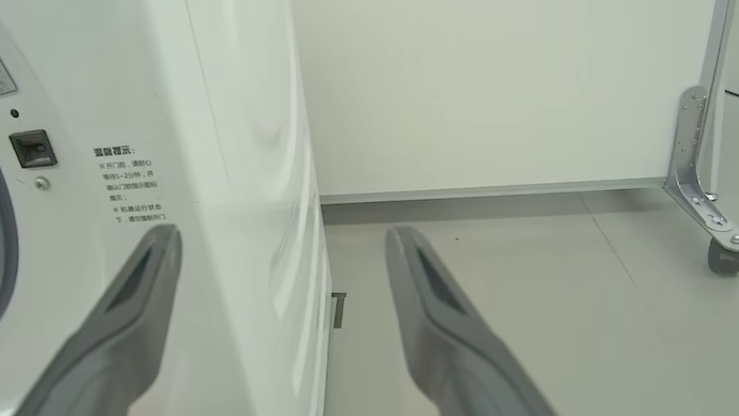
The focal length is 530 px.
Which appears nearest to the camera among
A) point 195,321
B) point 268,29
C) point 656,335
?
point 195,321

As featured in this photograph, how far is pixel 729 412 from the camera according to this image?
0.69 metres

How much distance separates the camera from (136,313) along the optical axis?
79 mm

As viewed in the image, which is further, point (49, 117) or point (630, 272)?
point (630, 272)

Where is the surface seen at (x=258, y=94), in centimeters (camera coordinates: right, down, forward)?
(-9.6, -9.7, 43.9)

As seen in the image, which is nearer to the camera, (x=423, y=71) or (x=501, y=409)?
(x=501, y=409)

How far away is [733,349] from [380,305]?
471mm

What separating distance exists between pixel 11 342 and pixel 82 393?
37.4cm

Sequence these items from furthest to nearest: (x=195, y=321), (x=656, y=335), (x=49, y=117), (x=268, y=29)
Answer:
(x=656, y=335)
(x=268, y=29)
(x=195, y=321)
(x=49, y=117)

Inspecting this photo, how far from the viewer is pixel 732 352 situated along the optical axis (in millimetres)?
775

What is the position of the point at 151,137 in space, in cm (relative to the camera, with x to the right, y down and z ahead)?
(-11.3, -3.7, 25.5)

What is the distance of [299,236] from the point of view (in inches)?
23.82

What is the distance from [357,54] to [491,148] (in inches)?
11.38

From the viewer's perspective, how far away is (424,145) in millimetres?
980

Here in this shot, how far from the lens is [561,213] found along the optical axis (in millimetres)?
1096

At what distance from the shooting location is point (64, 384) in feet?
0.22

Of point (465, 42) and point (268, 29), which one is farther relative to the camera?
point (465, 42)

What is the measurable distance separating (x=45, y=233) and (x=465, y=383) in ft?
1.03

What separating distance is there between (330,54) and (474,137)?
0.952ft

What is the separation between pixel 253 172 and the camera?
1.317ft

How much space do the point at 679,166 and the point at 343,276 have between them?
0.60 meters

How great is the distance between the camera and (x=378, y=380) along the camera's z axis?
0.75m

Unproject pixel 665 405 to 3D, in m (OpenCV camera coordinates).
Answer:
(0.352, 0.241, 0.704)
